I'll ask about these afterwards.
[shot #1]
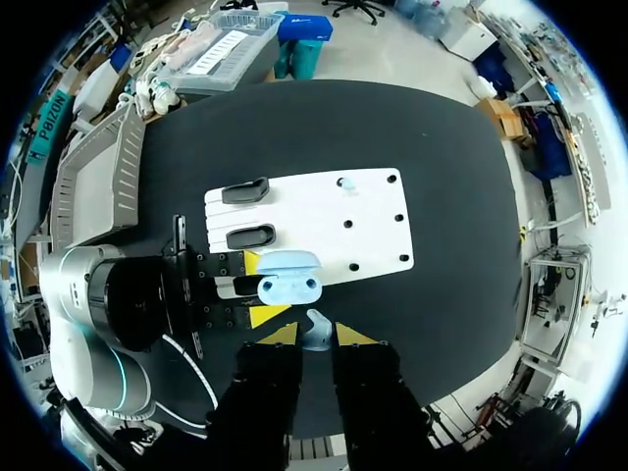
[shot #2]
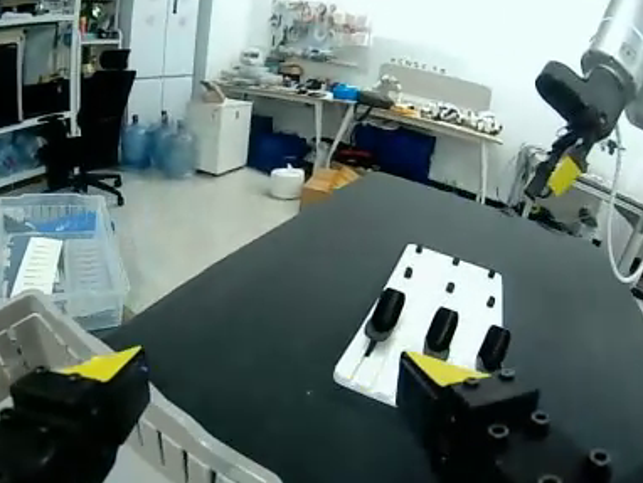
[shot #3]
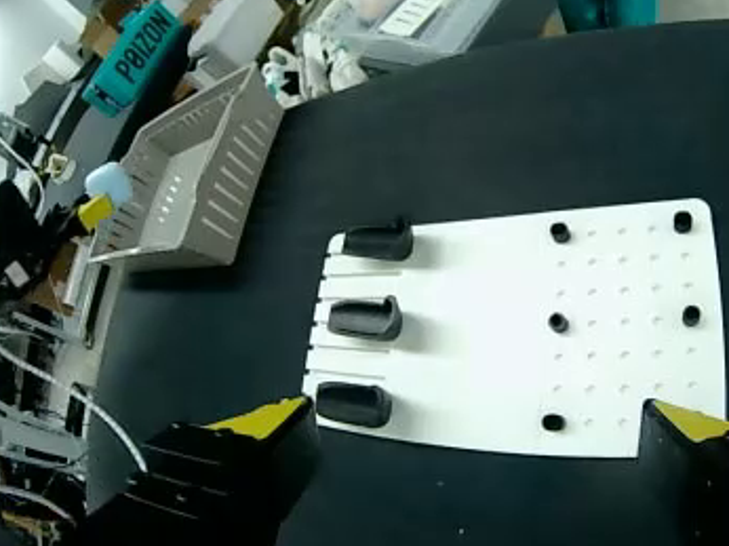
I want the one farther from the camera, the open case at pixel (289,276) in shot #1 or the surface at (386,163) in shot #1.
The surface at (386,163) in shot #1.
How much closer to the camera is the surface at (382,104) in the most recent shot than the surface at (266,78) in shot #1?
9.3cm.
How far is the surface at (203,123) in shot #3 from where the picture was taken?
Around 62.5cm.
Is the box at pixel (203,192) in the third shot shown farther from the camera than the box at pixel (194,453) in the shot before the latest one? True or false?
True.
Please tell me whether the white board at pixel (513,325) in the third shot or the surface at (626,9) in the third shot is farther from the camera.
The surface at (626,9) in the third shot.
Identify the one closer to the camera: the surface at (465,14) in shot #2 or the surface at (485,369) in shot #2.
The surface at (485,369) in shot #2.
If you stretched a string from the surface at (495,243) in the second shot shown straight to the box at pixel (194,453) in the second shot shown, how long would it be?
Around 62.4cm.
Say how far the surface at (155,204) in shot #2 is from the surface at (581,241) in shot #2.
Around 239.7cm.
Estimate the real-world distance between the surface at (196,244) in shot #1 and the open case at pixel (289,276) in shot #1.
Around 20.2cm.
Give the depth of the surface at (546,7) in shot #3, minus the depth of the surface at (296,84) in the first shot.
37.5cm.
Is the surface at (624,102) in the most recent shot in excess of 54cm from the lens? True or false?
False.
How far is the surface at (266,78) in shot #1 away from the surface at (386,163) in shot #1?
Around 58.8cm.
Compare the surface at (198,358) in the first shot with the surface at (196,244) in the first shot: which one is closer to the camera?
The surface at (198,358) in the first shot.
